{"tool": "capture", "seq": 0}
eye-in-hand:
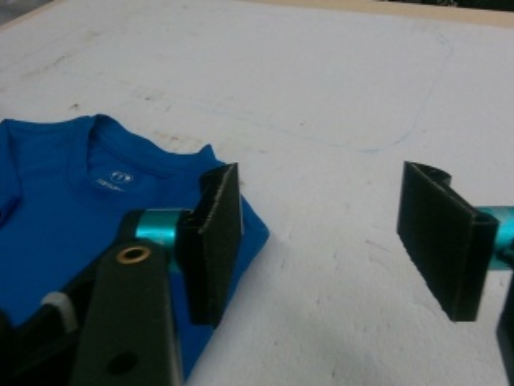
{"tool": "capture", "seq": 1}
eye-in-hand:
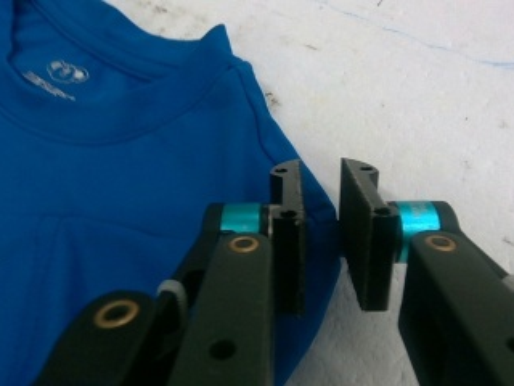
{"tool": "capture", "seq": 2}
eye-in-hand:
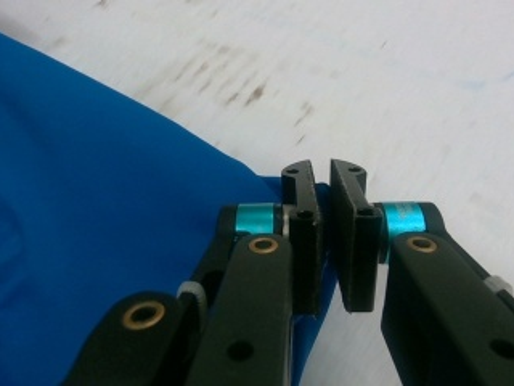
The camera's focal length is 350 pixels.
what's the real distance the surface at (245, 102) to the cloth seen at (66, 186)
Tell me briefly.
About 0.099 meters apart.
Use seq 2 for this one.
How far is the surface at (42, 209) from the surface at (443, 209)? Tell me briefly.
Approximately 0.175 meters.
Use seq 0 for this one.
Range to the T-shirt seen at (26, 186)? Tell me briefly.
Estimated at 0.275 meters.
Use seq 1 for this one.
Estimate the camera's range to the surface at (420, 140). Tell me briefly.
Close to 0.117 meters.
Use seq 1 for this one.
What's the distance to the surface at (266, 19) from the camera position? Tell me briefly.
Its depth is about 0.155 meters.
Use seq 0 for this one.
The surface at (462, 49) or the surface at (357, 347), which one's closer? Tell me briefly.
I'd say the surface at (357, 347).
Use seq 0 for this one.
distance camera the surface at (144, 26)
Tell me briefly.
Looks like 0.455 meters.
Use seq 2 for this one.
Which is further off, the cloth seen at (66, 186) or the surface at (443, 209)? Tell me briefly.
Looks like the cloth seen at (66, 186).
